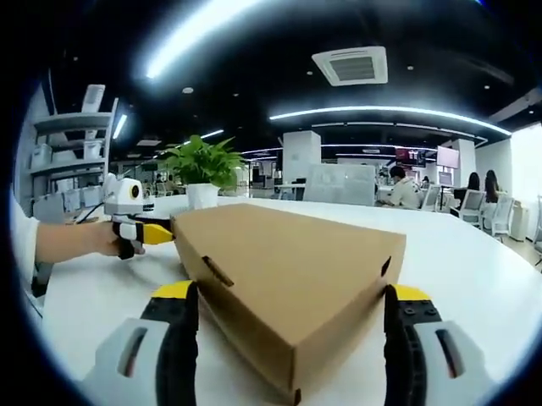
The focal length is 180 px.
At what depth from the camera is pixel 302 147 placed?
5351 mm

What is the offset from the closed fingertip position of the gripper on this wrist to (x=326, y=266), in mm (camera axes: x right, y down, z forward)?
(13, -20, -28)

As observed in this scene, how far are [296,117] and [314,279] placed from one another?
15.831 ft

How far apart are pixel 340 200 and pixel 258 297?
1031 millimetres

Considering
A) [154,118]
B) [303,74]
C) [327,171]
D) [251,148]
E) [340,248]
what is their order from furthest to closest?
[251,148] → [154,118] → [303,74] → [327,171] → [340,248]

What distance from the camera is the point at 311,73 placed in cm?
222.9

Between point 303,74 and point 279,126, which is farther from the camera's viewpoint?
point 279,126

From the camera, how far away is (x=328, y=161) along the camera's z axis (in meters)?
5.849

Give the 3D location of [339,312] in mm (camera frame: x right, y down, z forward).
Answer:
(23, 44, 62)

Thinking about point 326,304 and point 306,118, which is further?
point 306,118

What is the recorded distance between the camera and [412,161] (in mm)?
2539

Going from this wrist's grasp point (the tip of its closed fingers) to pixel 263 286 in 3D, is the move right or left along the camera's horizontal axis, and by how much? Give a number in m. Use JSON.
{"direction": "left", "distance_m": 0.022}

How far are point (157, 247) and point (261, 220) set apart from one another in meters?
0.314

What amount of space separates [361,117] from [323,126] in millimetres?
1266

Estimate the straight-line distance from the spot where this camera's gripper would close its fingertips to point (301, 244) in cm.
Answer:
2.7

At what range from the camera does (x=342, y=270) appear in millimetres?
93

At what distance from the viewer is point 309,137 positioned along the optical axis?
17.259ft

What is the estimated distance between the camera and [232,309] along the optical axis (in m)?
0.078

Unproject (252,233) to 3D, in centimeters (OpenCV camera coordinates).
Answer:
(-2.8, 2.4, 15.6)

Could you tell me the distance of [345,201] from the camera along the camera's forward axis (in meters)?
1.023

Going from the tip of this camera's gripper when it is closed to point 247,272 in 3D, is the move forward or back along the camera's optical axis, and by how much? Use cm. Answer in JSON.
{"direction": "back", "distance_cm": 3.3}

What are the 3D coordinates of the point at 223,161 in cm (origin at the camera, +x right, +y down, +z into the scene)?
(-25.6, -18.9, 69.8)

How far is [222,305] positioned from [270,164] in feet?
18.276

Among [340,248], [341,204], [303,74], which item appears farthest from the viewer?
[303,74]

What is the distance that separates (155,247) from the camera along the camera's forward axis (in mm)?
329

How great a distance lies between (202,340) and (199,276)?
0.259ft

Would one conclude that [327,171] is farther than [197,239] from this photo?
Yes
